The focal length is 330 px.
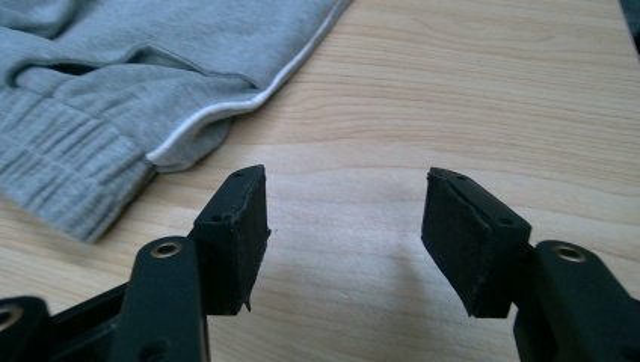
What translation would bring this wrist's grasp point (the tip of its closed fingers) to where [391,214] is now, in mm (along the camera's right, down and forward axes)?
(19, 7, 15)

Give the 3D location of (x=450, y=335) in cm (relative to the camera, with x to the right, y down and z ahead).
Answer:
(4.2, 5.0, 10.5)

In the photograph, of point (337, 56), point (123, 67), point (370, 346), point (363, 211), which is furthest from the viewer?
point (337, 56)

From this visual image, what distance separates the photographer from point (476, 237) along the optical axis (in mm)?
73

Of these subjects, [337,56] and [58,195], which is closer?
[58,195]

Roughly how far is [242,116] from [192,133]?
33 millimetres

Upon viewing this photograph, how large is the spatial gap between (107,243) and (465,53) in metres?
0.19

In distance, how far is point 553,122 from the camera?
14.9 centimetres

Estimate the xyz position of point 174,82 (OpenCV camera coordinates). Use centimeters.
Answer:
(-6.1, -4.2, 13.8)

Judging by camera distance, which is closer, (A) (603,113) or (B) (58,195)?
(B) (58,195)

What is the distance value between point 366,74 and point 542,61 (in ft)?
0.31

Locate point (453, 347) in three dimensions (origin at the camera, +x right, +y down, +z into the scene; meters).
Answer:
(0.042, 0.053, 0.103)

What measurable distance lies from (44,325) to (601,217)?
0.17 metres

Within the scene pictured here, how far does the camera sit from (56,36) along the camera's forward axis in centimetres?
18.7

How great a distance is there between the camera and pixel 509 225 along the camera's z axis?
67 millimetres

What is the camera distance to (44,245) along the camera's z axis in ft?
0.41

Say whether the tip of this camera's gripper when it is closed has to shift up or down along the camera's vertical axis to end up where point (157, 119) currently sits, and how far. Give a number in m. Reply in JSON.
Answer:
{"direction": "up", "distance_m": 0.030}

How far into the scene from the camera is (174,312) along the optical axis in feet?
0.17

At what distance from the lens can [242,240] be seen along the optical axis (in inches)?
2.93

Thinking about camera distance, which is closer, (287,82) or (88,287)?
(88,287)

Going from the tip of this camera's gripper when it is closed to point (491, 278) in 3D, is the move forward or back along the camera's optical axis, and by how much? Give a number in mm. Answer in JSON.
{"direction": "back", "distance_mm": 41}

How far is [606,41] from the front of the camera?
0.582ft

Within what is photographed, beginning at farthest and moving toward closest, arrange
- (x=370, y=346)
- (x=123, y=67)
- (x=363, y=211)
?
(x=123, y=67) > (x=363, y=211) > (x=370, y=346)

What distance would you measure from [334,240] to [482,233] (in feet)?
0.20

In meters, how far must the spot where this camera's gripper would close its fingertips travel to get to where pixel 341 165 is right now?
0.03

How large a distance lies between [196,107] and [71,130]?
50mm

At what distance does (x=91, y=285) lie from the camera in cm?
11.6
